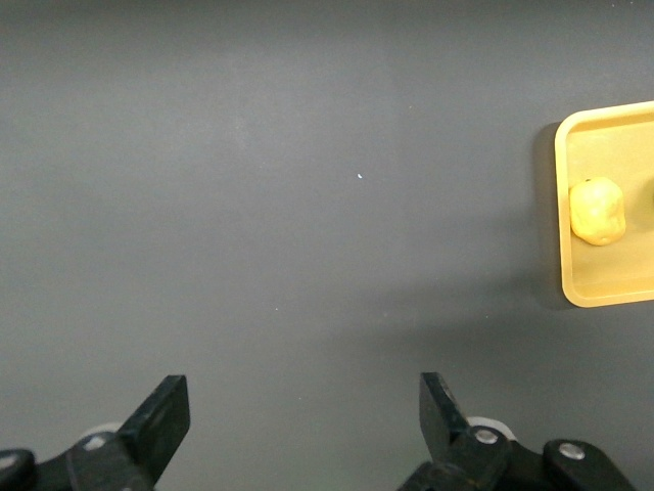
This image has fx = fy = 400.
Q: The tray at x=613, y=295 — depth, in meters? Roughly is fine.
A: 0.55
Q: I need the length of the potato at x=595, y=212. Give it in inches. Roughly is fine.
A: 4
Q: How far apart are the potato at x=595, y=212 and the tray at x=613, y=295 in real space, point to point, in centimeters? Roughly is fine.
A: 13
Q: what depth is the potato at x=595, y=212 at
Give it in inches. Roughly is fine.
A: 20
